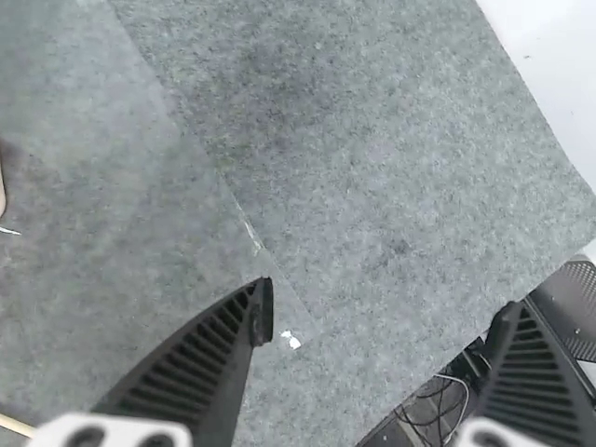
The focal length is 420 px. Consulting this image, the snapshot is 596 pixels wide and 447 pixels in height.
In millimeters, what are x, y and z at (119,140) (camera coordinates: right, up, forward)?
(-133, 59, 298)

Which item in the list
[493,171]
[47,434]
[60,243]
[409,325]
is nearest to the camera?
[47,434]

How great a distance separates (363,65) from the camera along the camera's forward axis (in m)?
0.353

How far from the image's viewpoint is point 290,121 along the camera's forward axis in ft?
1.087

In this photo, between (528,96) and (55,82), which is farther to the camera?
(528,96)

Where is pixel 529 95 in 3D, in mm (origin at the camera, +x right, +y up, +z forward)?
(210, 122, 400)

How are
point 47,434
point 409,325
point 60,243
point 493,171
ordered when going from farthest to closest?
point 493,171 > point 409,325 > point 60,243 > point 47,434

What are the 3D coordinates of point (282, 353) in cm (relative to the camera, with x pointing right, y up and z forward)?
(-1.9, -9.6, 31.3)

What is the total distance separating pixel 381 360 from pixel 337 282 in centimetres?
7.2

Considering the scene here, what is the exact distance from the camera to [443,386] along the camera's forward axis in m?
1.323

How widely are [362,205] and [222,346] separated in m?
0.252

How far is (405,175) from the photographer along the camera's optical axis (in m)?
0.353

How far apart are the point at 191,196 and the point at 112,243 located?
0.203 ft

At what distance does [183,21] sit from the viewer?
31.8 cm

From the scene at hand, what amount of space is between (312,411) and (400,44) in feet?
1.015

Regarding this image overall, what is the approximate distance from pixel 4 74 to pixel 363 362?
330mm

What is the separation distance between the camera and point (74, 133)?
0.956ft

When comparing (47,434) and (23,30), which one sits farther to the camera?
(23,30)

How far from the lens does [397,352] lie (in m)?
0.337

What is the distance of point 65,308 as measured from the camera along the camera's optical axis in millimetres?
279

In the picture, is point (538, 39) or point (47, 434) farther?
point (538, 39)

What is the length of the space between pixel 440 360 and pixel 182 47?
319mm

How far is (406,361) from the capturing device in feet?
1.110
